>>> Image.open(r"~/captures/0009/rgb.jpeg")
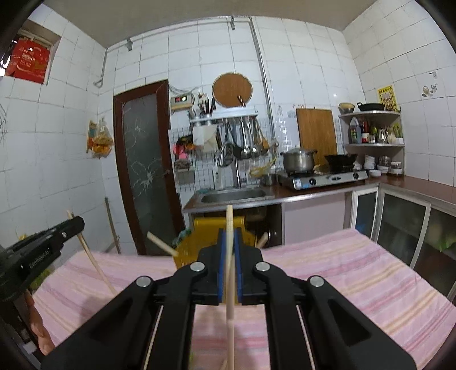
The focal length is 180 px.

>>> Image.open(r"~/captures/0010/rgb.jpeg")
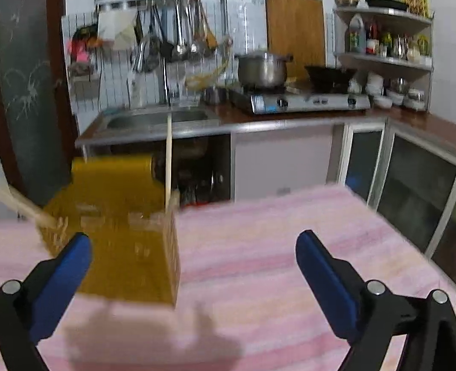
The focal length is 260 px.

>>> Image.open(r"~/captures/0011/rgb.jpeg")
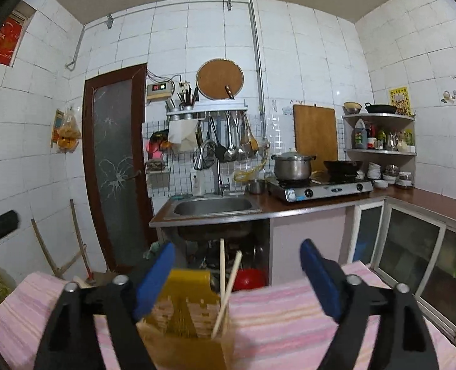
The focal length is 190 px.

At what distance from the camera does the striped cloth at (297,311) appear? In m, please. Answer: Approximately 0.30 metres.
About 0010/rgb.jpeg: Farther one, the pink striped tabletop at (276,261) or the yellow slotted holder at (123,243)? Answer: The pink striped tabletop is the farther one.
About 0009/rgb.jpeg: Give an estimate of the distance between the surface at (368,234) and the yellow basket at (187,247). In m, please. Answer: Around 1.57 metres.
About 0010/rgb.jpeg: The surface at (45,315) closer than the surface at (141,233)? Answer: yes
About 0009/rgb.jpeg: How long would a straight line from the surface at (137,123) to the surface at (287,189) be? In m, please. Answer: About 1.52 metres.
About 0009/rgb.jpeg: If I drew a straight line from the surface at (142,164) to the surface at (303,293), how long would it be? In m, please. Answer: Close to 1.78 metres.
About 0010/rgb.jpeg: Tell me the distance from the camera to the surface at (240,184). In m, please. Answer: 1.18 metres or so.
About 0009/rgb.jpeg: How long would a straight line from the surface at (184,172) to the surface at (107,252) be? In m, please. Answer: Roughly 1.22 metres in a straight line.
